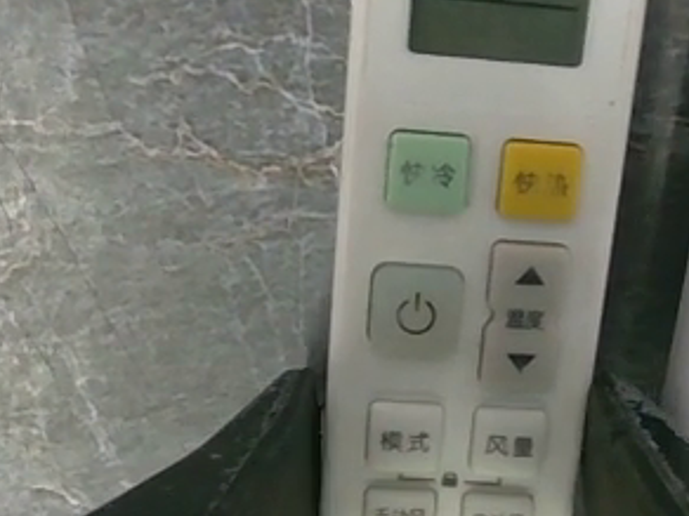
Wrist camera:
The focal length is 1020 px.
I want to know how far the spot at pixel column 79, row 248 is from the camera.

Around 152 millimeters.

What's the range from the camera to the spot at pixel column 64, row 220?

Around 151 millimeters.

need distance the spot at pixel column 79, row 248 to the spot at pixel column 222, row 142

Around 26 millimeters.

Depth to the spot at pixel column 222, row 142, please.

Around 147 millimeters.

